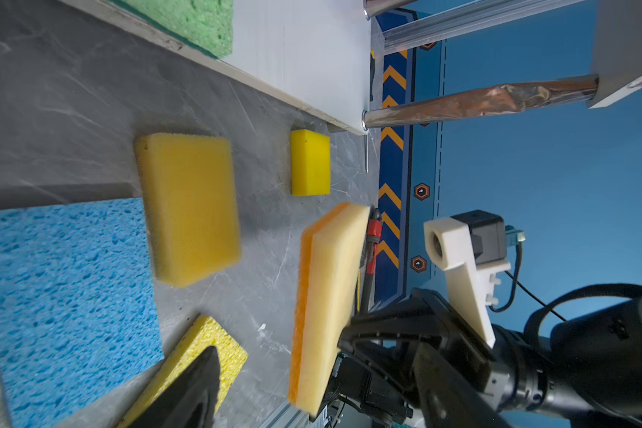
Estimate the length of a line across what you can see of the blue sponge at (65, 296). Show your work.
Physical span ~ 11.9 cm
Endpoints: (53, 206), (81, 408)
Span in the image = sqrt((81 - 53)**2 + (408 - 206)**2) = 204 px
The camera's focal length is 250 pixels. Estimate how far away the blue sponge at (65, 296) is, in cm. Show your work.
Depth = focal length * physical span / span in the image = 250 * 11.9 / 204 = 14.6 cm
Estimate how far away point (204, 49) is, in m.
0.151
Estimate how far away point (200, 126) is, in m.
0.232
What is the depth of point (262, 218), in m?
0.308
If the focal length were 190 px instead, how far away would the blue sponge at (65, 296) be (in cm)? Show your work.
Depth = focal length * physical span / span in the image = 190 * 11.9 / 204 = 11.1 cm
